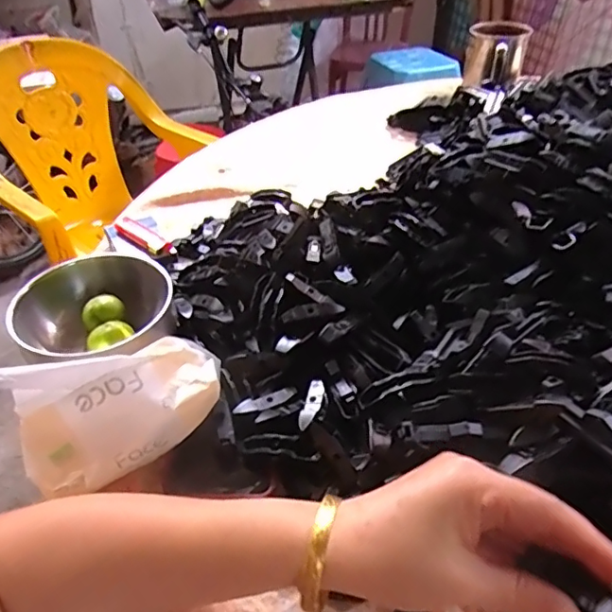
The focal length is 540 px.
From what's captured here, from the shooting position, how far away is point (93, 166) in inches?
55.45

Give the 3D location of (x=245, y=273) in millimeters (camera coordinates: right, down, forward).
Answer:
(-54, -28, 471)

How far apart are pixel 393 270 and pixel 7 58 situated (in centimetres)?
116.1

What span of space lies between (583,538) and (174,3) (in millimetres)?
1934

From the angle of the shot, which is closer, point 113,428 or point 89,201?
point 113,428

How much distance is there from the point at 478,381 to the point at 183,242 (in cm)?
33.3

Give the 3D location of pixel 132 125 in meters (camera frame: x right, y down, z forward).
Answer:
(-0.792, -0.819, 2.442)

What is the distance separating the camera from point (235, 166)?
76.9 cm

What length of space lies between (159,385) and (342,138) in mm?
645

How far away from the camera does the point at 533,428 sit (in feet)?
1.135

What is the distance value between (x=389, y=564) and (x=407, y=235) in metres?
0.302

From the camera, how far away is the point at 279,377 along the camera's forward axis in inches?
16.07

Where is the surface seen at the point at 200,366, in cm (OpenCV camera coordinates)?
(-7.5, 4.3, 37.1)

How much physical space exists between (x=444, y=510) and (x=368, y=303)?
0.235 m

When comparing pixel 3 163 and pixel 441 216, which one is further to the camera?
pixel 3 163

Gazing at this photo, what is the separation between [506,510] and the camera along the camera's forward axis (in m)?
0.232

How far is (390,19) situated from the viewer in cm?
237.5

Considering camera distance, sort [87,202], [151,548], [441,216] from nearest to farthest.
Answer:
[151,548], [441,216], [87,202]

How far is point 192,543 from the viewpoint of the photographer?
0.258 metres

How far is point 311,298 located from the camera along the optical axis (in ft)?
1.427

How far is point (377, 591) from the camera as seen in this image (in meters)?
0.231

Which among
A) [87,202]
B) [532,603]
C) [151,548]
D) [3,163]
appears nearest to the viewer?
[532,603]
